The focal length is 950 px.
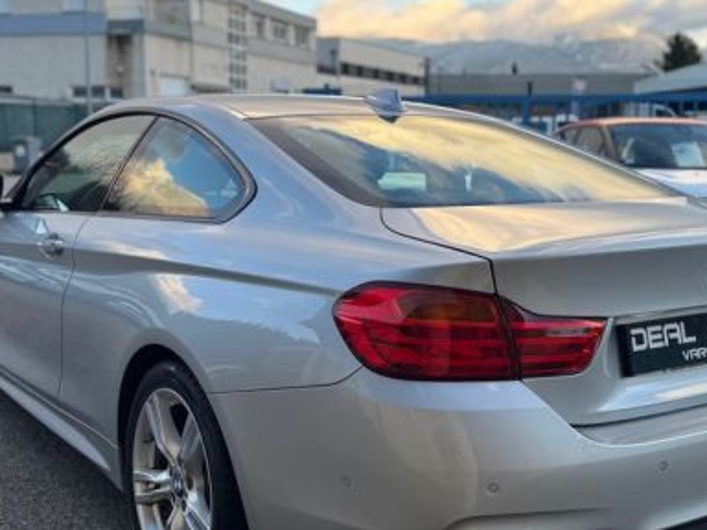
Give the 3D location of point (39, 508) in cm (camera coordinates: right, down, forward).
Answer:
(-121, 94, 369)

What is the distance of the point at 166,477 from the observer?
2953 mm

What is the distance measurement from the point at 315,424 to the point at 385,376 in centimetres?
23

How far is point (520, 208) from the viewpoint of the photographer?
2.71 meters

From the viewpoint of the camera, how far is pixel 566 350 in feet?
7.18

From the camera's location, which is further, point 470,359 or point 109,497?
point 109,497

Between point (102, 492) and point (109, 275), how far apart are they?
3.69 feet

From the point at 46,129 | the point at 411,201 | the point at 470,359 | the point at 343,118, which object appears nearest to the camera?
the point at 470,359

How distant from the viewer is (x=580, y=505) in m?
2.14

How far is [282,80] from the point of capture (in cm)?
7228

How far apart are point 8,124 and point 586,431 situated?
29.6 m

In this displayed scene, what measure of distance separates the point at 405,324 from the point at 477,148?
1.32 meters

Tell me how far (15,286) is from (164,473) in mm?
1439

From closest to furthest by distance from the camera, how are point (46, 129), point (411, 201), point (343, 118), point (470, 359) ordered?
point (470, 359), point (411, 201), point (343, 118), point (46, 129)

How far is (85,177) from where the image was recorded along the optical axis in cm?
383

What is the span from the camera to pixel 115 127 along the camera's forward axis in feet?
12.5

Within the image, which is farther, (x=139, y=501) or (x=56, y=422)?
(x=56, y=422)

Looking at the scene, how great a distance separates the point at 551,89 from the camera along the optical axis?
252 feet

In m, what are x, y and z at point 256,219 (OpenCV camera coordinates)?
(-0.28, -0.13, 2.75)

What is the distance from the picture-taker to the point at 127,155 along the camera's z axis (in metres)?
3.56

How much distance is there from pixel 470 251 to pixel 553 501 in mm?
595

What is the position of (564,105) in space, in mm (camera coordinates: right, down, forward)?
(4256, -3216, 19124)

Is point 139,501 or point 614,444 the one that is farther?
point 139,501
